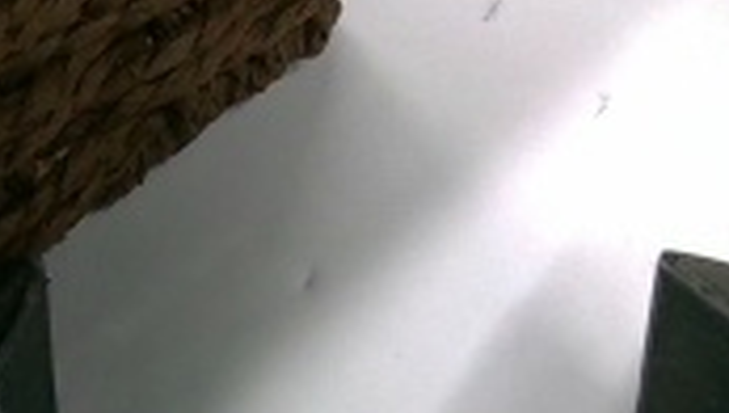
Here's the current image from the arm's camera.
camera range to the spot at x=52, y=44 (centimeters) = 9
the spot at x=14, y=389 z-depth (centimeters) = 8
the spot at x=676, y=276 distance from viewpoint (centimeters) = 9
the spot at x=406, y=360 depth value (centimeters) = 11
